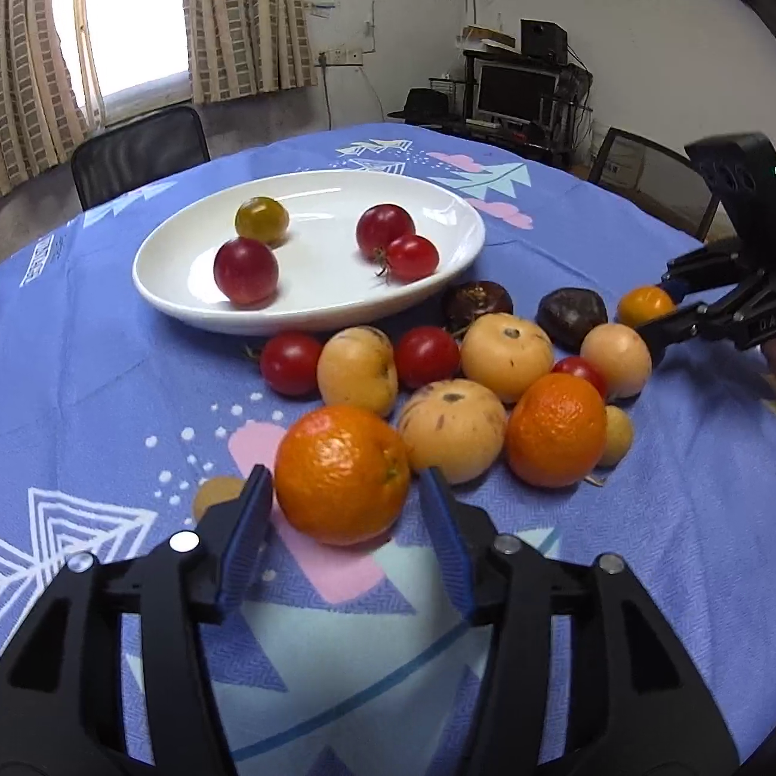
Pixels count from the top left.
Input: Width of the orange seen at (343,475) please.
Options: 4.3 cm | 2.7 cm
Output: 4.3 cm
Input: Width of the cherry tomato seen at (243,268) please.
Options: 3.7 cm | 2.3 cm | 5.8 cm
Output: 3.7 cm
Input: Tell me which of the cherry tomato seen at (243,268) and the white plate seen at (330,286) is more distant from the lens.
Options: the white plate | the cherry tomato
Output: the white plate
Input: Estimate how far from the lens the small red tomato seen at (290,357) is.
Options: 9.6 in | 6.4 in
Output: 6.4 in
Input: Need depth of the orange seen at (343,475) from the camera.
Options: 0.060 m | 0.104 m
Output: 0.104 m
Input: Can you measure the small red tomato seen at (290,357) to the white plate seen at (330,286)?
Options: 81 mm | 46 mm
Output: 81 mm
